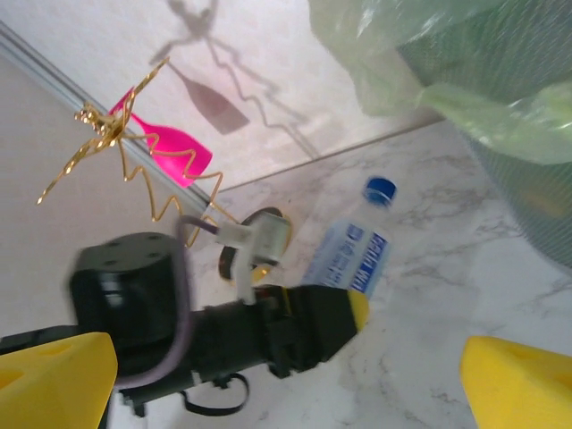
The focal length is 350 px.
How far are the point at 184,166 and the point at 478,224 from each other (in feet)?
1.445

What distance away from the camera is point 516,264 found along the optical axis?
12.16 inches

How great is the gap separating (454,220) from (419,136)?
0.176 metres

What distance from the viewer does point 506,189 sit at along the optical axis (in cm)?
24.1

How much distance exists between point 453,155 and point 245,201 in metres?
0.449

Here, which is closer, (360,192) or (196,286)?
(360,192)

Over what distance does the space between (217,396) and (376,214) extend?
0.317 metres

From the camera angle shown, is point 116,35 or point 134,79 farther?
point 134,79

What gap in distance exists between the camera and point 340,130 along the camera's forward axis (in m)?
0.596

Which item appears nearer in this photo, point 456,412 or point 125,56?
point 456,412

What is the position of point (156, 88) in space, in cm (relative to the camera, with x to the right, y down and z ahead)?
(-24.6, -24.7, 66.9)

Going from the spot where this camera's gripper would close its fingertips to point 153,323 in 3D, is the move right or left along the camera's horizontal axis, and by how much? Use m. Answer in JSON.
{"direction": "left", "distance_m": 0.084}

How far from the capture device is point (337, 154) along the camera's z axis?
2.073ft

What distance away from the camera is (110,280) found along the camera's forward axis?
208 millimetres

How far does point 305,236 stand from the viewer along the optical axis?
54.5cm

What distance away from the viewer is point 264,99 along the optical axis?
599mm

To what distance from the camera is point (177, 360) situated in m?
0.236

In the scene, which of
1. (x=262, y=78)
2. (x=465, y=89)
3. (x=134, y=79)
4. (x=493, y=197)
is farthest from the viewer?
(x=134, y=79)

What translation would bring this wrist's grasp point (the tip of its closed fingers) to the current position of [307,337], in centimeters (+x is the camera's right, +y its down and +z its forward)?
(1.5, 5.5, 17.4)

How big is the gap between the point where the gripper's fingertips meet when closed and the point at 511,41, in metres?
0.124

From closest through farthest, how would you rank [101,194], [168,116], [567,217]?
[567,217], [168,116], [101,194]

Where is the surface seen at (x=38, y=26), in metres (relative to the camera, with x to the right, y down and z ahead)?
(-0.459, -0.355, 0.649)

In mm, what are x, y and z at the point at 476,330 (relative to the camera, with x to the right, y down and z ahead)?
(163, 96, 297)

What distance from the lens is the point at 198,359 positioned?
0.827 ft

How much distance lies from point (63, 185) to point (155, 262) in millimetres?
670

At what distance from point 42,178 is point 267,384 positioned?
640 millimetres

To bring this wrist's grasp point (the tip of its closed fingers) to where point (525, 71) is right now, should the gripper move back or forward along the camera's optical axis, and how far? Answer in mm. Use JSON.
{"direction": "forward", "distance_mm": 34}
